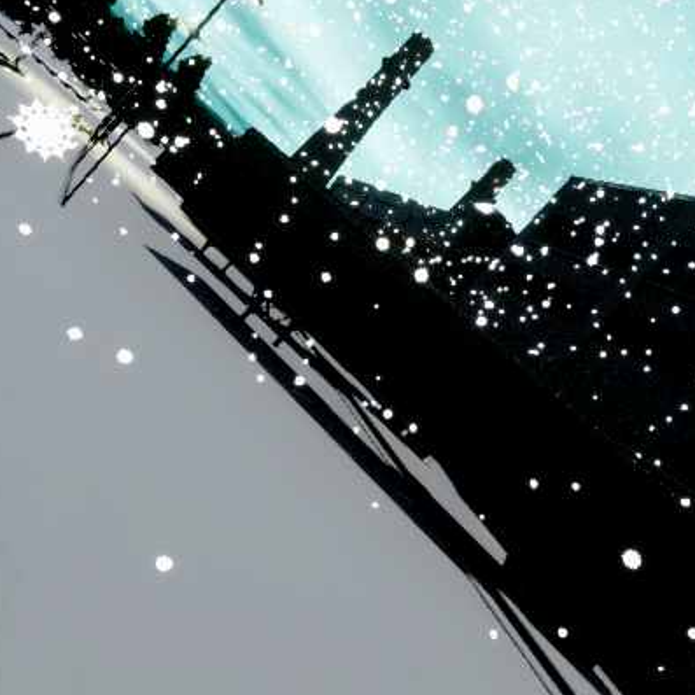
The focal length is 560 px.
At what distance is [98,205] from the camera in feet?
48.7

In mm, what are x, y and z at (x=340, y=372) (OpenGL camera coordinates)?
(-191, -1036, -22425)

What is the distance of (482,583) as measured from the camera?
1125cm

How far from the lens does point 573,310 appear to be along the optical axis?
2331 cm

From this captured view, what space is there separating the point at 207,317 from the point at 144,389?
6.62 meters

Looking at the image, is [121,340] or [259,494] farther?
[121,340]

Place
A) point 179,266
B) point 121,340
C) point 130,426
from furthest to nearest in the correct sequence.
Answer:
point 179,266
point 121,340
point 130,426

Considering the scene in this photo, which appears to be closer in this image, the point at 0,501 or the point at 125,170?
the point at 0,501

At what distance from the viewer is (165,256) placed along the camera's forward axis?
16575 millimetres

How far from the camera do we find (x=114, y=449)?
5.53 m

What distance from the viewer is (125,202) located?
19.5 meters

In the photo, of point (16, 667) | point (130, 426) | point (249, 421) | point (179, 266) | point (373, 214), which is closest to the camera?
point (16, 667)

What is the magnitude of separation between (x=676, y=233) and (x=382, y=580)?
20405 mm

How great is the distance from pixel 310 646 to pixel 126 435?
2.81 metres

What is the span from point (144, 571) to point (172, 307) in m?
8.41

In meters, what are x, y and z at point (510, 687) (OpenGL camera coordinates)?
(2.38, -4.98, -7.65)

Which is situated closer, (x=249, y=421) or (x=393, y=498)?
(x=249, y=421)

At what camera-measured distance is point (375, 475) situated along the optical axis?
12.9 meters

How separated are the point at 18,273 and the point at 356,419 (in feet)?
37.5

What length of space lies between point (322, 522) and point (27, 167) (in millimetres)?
9840

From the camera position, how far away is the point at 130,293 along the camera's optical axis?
10.7 metres

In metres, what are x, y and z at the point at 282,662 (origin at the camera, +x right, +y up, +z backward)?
(-0.52, -2.58, -4.48)

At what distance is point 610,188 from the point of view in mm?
26498
